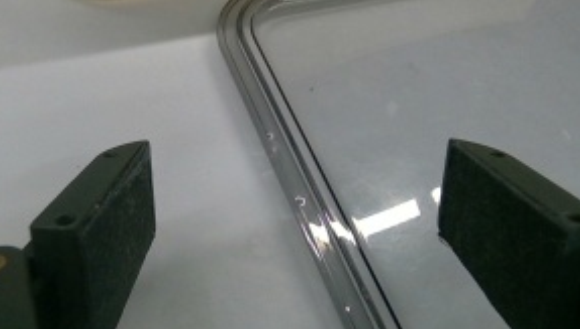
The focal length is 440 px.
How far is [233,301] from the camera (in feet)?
0.37

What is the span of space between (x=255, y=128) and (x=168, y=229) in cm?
4.2

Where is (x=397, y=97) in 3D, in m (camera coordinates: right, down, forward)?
(0.037, -0.024, 0.156)

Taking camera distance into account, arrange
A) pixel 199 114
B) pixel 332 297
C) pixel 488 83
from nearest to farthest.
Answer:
pixel 332 297 → pixel 199 114 → pixel 488 83

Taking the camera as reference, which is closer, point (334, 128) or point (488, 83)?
point (334, 128)

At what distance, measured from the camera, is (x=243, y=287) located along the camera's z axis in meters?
0.11

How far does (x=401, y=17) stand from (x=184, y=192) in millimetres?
115

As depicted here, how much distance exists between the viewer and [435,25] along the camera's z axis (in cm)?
18.0

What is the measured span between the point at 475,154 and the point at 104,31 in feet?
0.42

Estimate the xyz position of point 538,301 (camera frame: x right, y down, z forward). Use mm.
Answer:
(37, 20, 69)

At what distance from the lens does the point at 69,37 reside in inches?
5.68

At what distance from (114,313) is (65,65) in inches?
3.87

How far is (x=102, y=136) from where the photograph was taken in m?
0.13

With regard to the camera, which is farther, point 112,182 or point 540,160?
point 540,160

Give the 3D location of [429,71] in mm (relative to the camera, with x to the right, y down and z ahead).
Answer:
(51, -35, 166)

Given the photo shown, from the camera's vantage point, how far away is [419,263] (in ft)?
0.42

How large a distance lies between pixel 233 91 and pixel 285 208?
44 mm

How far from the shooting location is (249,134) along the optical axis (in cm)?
13.8

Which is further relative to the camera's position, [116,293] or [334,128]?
[334,128]

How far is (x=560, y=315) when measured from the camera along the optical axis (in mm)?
68

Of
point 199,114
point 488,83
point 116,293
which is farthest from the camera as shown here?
point 488,83

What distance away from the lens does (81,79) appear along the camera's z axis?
137 millimetres

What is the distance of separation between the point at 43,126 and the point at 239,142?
0.195 feet
